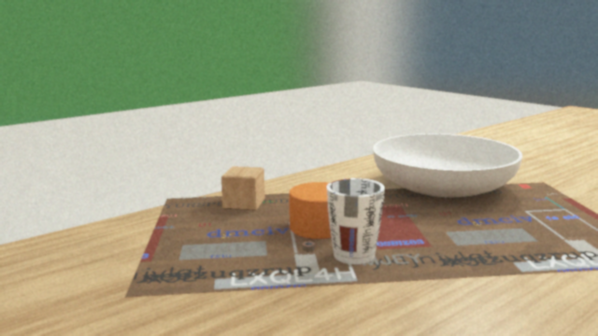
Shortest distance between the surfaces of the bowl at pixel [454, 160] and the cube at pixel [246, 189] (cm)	12.2
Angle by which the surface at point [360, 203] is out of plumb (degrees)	3
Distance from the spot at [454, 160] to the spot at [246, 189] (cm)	27.1
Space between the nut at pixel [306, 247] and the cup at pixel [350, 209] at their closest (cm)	1.7
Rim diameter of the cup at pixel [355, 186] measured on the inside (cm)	4.1
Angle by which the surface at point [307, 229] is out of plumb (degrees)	0
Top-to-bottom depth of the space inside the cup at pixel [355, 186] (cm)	5.7
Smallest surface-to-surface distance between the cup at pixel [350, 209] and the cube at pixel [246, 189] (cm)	11.5
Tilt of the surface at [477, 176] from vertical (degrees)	7
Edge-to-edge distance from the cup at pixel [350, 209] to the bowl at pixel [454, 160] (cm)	10.6
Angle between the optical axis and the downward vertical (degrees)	73
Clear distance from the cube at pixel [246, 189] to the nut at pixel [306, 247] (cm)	10.0
